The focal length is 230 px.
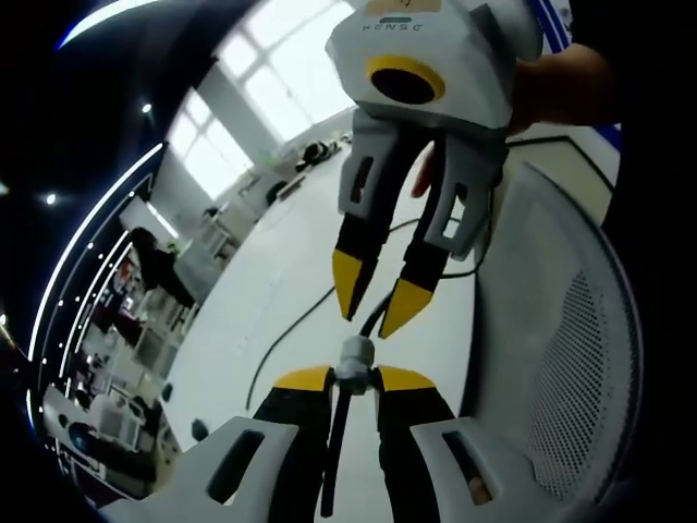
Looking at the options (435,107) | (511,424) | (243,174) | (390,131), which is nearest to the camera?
(435,107)

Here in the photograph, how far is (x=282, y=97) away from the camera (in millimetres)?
1946

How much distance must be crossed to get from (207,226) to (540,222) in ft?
11.254

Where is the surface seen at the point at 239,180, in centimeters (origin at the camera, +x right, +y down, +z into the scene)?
(-168.9, -122.9, 298.4)

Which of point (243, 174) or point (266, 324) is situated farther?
point (243, 174)

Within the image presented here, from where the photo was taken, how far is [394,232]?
23.12 inches

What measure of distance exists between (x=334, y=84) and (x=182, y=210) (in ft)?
13.378

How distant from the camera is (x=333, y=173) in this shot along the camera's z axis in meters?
1.172

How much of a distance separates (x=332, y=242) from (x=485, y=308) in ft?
1.614

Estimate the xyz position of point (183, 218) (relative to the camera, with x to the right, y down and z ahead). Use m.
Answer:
(-3.727, -0.981, 4.026)

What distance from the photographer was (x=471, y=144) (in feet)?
0.289

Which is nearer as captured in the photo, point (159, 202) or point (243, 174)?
point (243, 174)

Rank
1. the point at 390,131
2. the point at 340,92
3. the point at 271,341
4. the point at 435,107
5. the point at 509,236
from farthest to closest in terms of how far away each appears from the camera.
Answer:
the point at 340,92
the point at 271,341
the point at 509,236
the point at 390,131
the point at 435,107

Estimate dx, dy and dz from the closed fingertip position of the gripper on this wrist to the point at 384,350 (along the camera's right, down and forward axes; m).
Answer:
(0.054, 0.097, 0.272)

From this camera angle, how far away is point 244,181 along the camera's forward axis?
2958 mm

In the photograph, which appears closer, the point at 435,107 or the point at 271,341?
the point at 435,107

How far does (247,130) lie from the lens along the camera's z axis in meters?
2.319

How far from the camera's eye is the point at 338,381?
4.27 inches

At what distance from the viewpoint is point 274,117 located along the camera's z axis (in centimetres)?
215.5

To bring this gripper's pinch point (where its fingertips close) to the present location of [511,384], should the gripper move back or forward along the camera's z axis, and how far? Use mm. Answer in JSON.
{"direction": "forward", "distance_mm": 83}

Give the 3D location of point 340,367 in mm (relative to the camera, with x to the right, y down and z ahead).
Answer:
(-7, 56, 114)

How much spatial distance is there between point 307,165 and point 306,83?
3.885 feet

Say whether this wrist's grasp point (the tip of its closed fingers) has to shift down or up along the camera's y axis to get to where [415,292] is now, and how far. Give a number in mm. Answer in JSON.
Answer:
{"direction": "up", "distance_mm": 43}

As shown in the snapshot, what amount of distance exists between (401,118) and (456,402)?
1.126 ft

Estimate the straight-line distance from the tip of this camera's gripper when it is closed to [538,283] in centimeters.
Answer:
21.4

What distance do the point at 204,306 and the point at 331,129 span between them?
2.066 meters

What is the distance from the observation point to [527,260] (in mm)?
214
